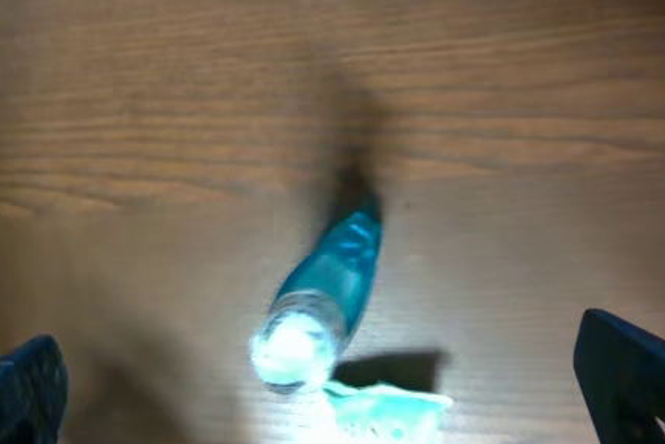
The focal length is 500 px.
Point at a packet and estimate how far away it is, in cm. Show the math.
Pixel: (388, 418)
Opposite edges: (335, 422), (437, 429)
Apparent size = sqrt((437 - 335)^2 + (429 - 422)^2) = 102 px
Real size ≈ 6.7 cm
Distance from the camera = focal length * real size / apparent size = 500 * 6.7 / 102 = 32.8 cm
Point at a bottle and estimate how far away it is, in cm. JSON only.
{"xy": [302, 336], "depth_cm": 18.7}
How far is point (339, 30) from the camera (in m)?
0.35
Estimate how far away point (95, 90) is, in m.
0.38
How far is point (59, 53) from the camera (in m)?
0.39
